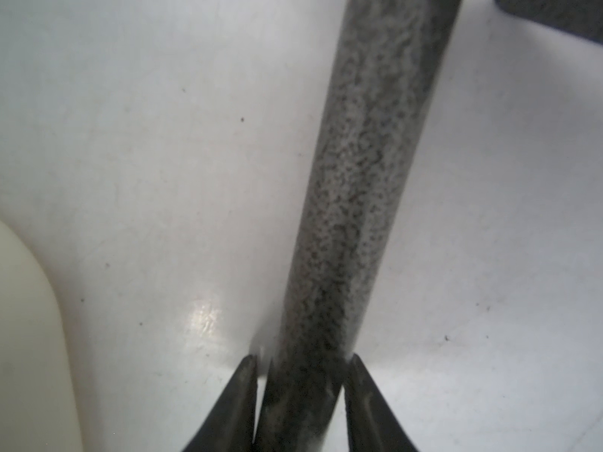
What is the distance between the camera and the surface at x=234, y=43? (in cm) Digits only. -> 6.7
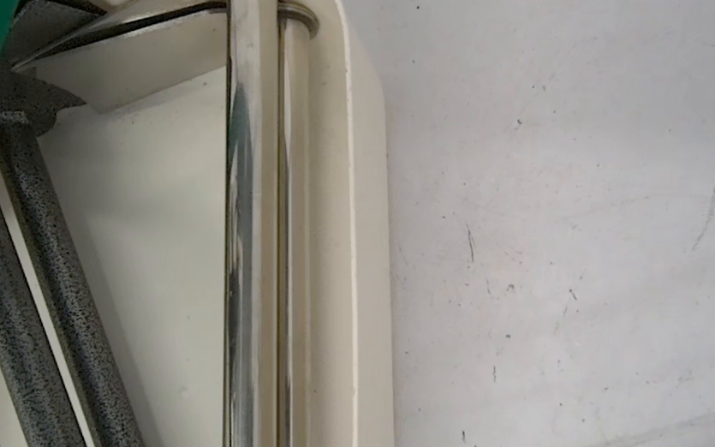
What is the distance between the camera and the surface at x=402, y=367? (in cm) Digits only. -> 27.9
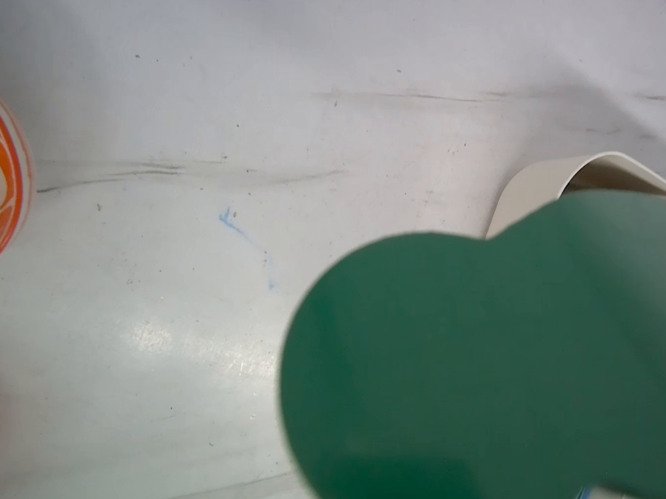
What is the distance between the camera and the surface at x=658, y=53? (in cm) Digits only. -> 27.8
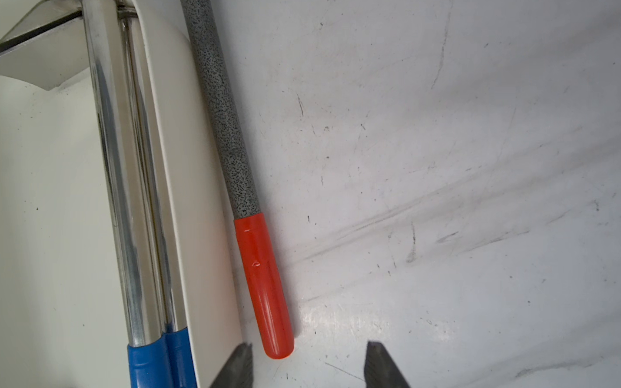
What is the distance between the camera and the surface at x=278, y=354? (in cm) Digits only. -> 23.4
